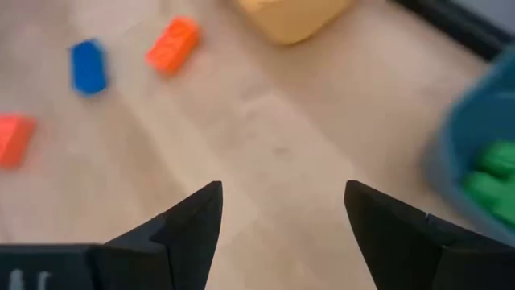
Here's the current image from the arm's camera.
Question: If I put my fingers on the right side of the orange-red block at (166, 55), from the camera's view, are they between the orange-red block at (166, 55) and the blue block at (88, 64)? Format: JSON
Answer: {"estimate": "no"}

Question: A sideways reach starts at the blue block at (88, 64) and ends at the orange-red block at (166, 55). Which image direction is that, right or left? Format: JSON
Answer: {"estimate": "right"}

